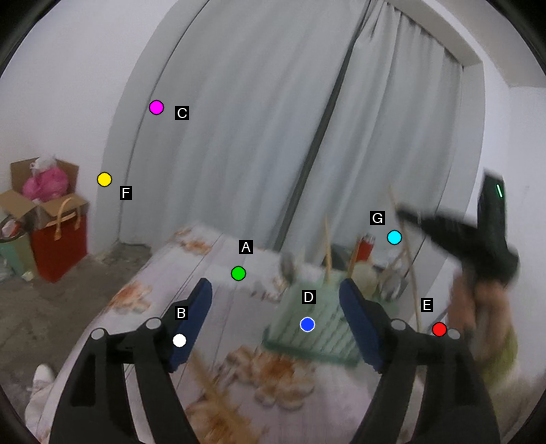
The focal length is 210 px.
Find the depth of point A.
Roughly 18.8 inches.
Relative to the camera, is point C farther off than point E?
No.
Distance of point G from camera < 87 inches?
Yes.
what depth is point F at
Roughly 29.5 inches.
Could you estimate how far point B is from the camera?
Roughly 2.8 inches.
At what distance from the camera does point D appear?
Roughly 10.7 inches.
